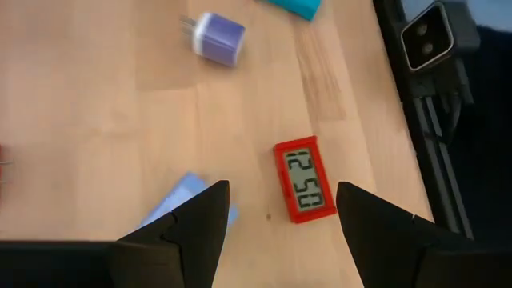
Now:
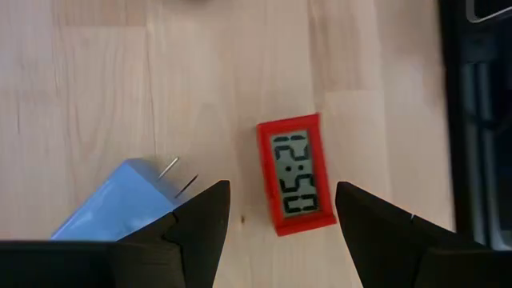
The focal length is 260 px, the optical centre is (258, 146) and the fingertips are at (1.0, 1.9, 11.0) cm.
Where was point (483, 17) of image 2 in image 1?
[416, 67]
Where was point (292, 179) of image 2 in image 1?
[302, 183]
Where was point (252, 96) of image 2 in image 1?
[267, 128]
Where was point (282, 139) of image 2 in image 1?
[291, 155]
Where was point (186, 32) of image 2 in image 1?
[222, 90]
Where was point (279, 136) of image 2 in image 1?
[289, 152]
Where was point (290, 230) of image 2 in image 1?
[303, 219]
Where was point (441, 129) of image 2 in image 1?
[407, 143]
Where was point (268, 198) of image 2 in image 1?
[285, 196]
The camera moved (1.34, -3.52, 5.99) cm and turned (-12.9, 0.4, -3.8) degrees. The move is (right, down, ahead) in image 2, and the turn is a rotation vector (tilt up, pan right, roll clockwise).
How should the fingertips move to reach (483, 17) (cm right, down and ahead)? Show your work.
Same point in image 1: (416, 67)
Lens distortion: small
Without the rotation = (416, 67) rotated by (12.9, -0.4, 3.8) degrees = (436, 10)
Disparity in x = 436 − 483 = -47 px
Pixels from centre = 436 − 258 = 178 px
Depth = (focal length × move right − pixels from centre × move ahead) ÷ disparity = (260 × 1.34 − 178 × 5.99) ÷ (-47) = (348.4 − 1066.22) ÷ (-47) = -717.82 ÷ (-47) = 15.3 cm
Right of the camera ≈ 13.4 cm
Down from the camera ≈ -7.7 cm
From the fingertips = (right, down, depth) − fingertips = (13.4, -7.7, 15.3) − (1.0, 1.9, 11.0) = (12.4, -9.6, 4.3) cm
Is that point where the fingertips would close? no
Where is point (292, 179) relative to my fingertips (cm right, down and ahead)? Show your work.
Same point in image 1: (302, 183)
Lens distortion: small
Without the rotation = (302, 183) rotated by (12.9, -0.4, 3.8) degrees = (299, 127)
Disparity in y = 127 − 179 = -52 px
Pixels from centre = 127 − 146 = -19 px
Depth = (focal length × move down − pixels from centre × move ahead) ÷ disparity = (260 × (-3.52) − (-19) × 5.99) ÷ (-52) = (-915.2 − (-113.81)) ÷ (-52) = -801.39 ÷ (-52) = 15.4 cm
Right of the camera = (x − centre x) × depth ÷ focal length = (292 − 258) × 15.4 ÷ 260 = 2.0 cm
Down from the camera = (y − centre y) × depth ÷ focal length = (179 − 146) × 15.4 ÷ 260 = 2.0 cm
From the fingertips = (right, down, depth) − fingertips = (2.0, 2.0, 15.4) − (1.0, 1.9, 11.0) = (1.0, 0.1, 4.4) cm
Is that point where the fingertips would close? no
